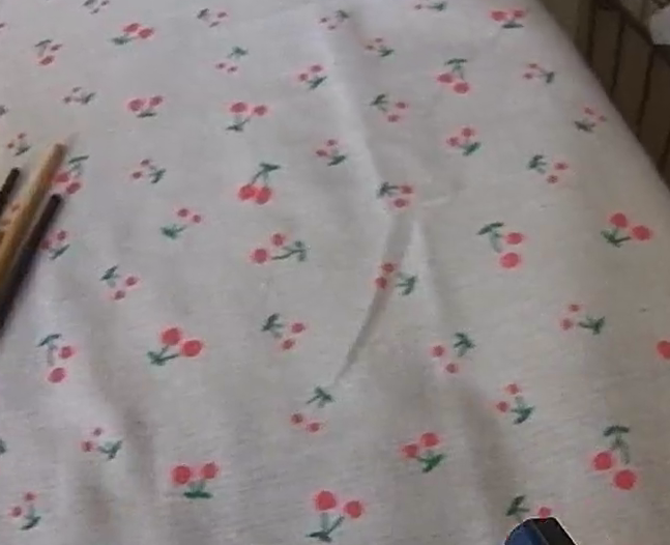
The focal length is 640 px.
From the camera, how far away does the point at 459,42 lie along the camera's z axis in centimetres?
29.8

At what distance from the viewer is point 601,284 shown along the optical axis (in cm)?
23.5

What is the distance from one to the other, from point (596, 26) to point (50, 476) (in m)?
0.44

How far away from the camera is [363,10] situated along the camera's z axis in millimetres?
314

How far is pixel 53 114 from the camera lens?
303 mm

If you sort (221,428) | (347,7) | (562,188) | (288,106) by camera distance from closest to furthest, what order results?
(221,428), (562,188), (288,106), (347,7)

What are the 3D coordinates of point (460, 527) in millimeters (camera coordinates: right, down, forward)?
(36, 70, 203)

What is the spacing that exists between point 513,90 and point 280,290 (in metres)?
0.12

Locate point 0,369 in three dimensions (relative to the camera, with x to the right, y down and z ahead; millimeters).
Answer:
(-114, 33, 244)

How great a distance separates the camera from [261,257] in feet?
0.84

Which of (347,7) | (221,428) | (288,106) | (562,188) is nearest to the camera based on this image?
(221,428)

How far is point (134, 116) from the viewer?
0.30 m

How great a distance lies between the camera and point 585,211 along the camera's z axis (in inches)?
9.82

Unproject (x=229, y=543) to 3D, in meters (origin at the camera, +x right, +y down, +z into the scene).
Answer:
(-0.029, 0.077, 0.208)

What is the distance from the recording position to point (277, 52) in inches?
12.06

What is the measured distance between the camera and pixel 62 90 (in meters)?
0.31

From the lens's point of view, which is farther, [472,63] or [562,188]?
[472,63]

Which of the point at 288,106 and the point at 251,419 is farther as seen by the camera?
the point at 288,106

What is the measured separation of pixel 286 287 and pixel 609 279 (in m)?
0.10

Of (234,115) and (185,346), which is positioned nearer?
(185,346)

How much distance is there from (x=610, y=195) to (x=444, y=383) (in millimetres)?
90

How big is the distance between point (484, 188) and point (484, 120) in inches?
1.24

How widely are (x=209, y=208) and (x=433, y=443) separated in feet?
0.38
